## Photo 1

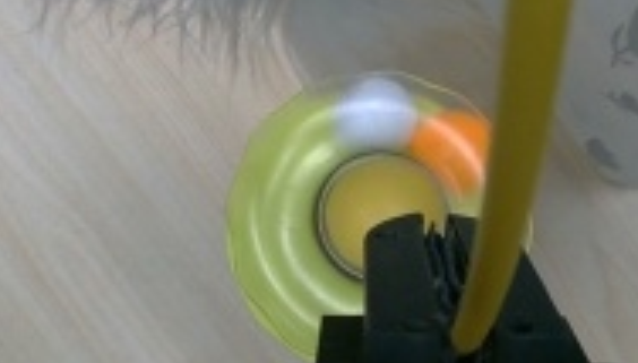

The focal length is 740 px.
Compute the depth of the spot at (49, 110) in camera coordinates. The spot at (49, 110) sits about 337 mm away.
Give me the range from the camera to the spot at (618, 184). Somewhere near 330 mm.
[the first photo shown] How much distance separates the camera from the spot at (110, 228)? Roughly 338 mm from the viewpoint.
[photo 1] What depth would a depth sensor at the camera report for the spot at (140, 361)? Looks like 339 mm.
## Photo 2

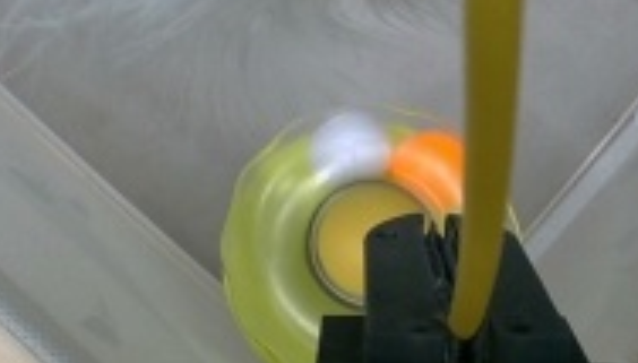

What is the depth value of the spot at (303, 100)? Depth: 329 mm.
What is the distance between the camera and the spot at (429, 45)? Its depth is about 329 mm.
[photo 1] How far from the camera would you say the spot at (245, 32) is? 337 mm or so.
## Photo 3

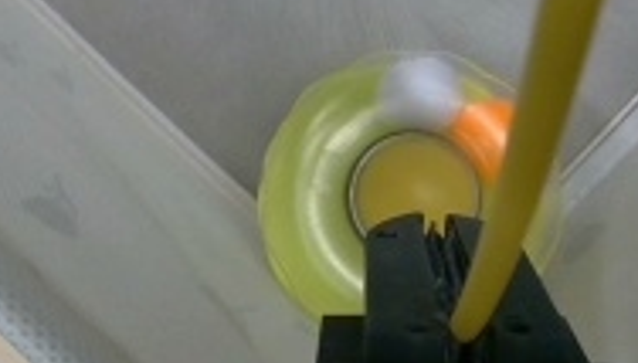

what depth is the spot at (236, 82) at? The camera is 277 mm from the spot at (236, 82).
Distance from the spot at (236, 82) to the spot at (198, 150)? 29 mm or so.
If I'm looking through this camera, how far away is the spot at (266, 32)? The camera is 275 mm from the spot at (266, 32).
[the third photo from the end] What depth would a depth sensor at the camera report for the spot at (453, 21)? About 336 mm.
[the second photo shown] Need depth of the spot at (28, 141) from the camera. About 323 mm.
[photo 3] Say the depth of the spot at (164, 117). Depth: 279 mm.
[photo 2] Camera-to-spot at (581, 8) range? The camera is 328 mm from the spot at (581, 8).
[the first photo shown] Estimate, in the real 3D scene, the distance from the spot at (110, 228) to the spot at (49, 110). 59 mm or so.
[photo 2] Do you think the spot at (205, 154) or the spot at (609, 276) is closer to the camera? Going with the spot at (609, 276).
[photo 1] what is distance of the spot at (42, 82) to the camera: The depth is 337 mm.
